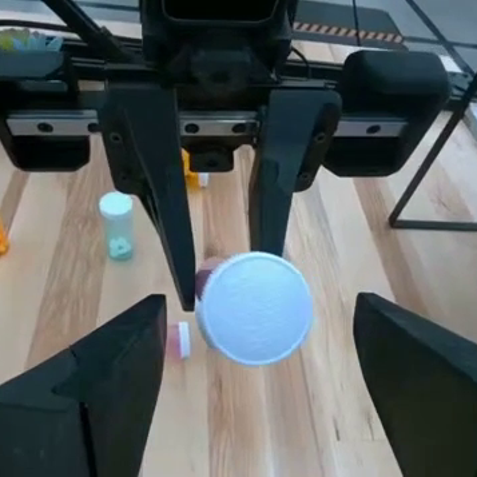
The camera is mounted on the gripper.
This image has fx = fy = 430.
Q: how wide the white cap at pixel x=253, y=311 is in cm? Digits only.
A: 2.6
